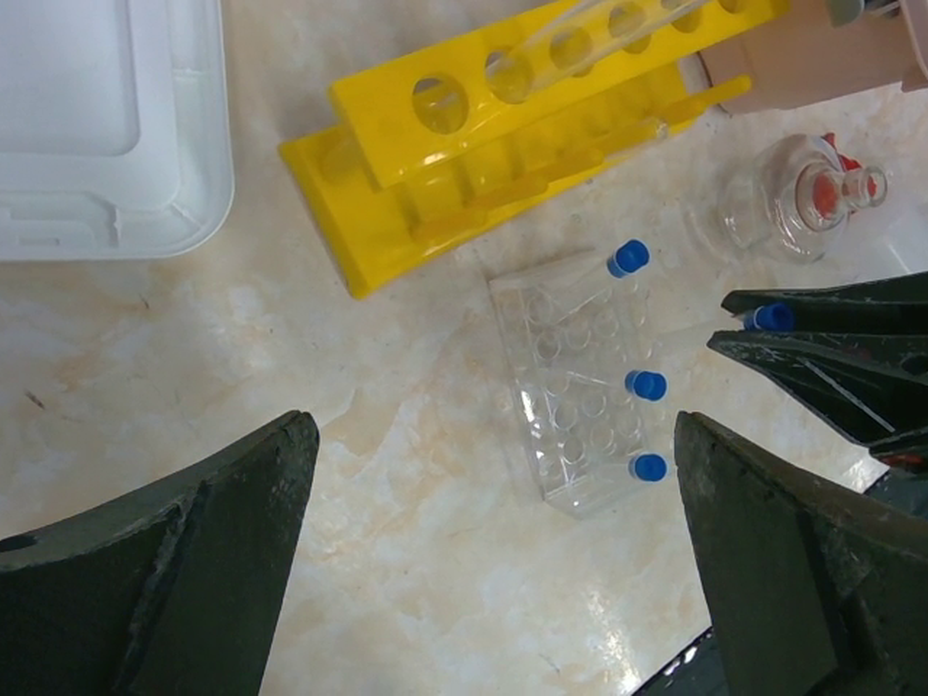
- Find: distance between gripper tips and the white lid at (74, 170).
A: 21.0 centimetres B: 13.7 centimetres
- A
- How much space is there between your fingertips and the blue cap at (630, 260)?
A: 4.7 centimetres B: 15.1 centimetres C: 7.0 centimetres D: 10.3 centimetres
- B
